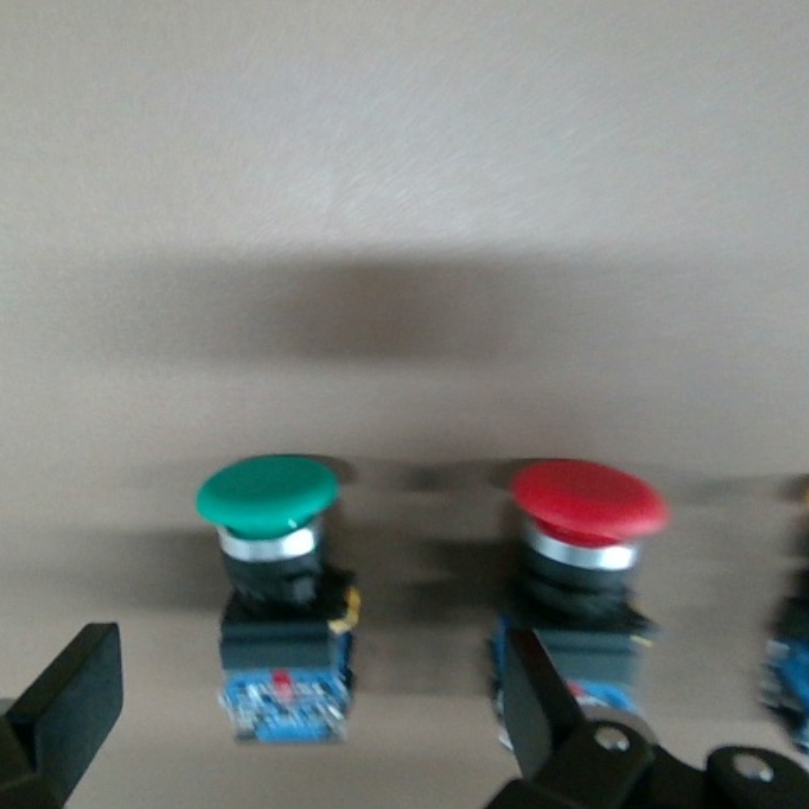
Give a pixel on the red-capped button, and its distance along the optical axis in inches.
(587, 501), 6.7 inches
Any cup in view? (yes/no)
no
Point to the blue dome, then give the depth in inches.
no blue dome visible
